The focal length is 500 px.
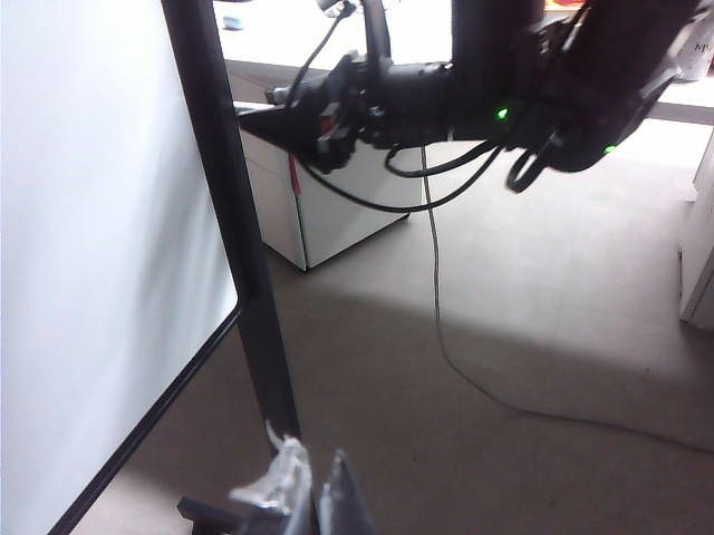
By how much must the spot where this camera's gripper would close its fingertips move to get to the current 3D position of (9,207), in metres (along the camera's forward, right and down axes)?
(0.169, -0.176, -0.070)

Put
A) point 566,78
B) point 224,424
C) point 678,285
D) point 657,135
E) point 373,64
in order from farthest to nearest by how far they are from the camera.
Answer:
point 657,135 > point 678,285 > point 224,424 > point 373,64 > point 566,78

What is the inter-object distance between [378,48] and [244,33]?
30.48 inches

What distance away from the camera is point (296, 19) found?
1090 mm

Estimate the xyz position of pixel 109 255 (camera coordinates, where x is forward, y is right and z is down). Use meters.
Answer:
(0.337, -0.170, -0.009)

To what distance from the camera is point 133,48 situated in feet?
1.06

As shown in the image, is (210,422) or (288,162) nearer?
(210,422)

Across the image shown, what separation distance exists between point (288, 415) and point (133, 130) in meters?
0.42

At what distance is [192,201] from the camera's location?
1.337ft

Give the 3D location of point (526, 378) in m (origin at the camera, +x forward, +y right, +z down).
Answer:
(1.266, 0.398, 0.273)

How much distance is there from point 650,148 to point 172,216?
7.676 ft

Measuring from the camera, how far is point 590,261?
5.306 ft

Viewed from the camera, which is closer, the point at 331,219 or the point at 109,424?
the point at 109,424

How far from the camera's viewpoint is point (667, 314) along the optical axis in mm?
1413

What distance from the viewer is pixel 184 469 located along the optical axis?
1.11 meters

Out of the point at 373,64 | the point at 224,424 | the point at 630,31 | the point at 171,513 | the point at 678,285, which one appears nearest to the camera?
the point at 630,31

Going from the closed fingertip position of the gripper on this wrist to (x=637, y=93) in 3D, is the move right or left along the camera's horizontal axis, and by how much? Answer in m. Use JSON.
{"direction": "right", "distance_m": 0.156}

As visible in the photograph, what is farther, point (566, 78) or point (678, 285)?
point (678, 285)

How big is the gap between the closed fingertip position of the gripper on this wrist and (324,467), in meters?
1.08

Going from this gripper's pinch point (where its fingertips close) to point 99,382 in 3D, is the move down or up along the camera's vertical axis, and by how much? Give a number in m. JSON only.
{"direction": "down", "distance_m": 0.040}

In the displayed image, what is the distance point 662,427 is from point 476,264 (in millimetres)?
692

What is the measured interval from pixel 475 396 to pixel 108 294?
1033 mm

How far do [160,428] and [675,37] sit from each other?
1.24 metres

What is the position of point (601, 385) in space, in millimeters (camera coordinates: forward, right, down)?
(1240, 573, 283)

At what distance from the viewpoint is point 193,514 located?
98.9 cm

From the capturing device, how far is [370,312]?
148.7cm

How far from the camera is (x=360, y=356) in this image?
1.35 meters
